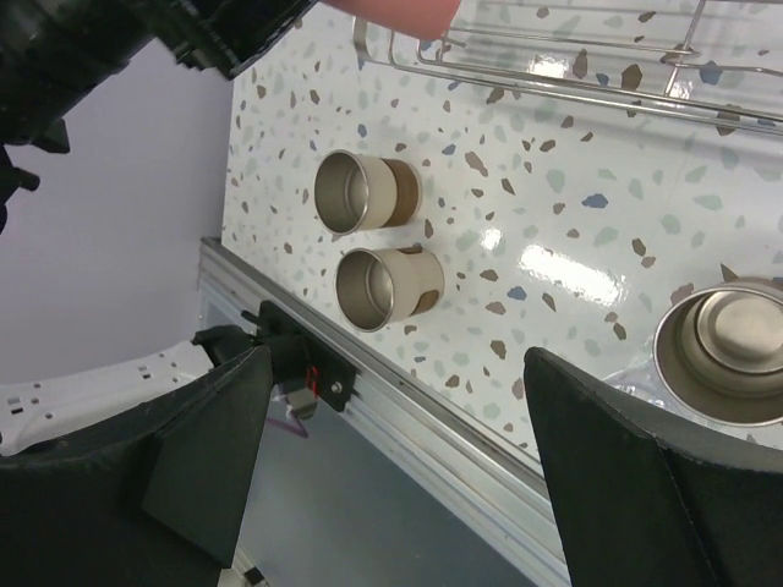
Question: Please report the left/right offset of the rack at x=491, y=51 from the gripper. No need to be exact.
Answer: 78 mm right.

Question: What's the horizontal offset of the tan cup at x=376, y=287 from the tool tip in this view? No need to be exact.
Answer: 24 mm left.

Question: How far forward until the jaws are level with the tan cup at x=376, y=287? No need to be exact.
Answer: 239 mm.

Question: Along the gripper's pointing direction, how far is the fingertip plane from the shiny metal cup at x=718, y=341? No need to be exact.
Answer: 107 mm.

